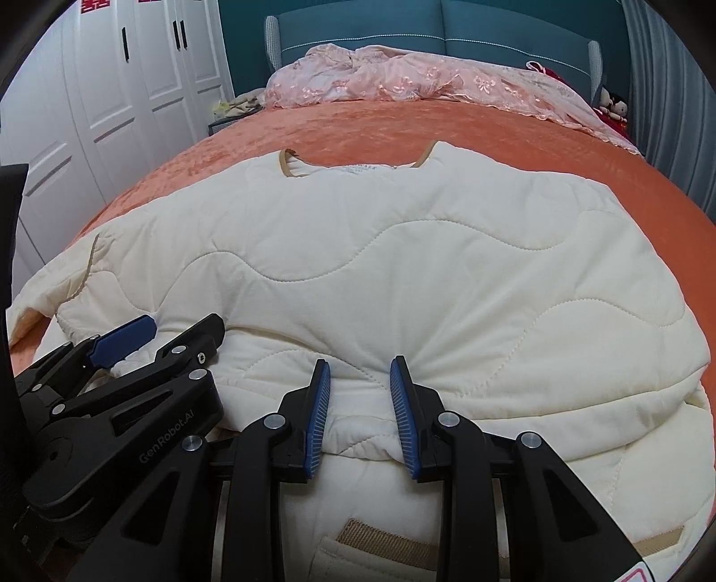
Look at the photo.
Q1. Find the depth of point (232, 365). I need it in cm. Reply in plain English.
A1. Point (232, 365) lies at roughly 12.0 centimetres from the camera.

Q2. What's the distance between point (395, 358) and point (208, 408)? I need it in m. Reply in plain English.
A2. Point (395, 358) and point (208, 408) sit about 0.074 metres from each other.

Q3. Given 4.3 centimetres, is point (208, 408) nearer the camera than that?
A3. No

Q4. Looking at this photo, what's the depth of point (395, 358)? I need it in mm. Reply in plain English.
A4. Seen from the camera, point (395, 358) lies at a depth of 109 millimetres.

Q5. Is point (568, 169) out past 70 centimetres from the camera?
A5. No

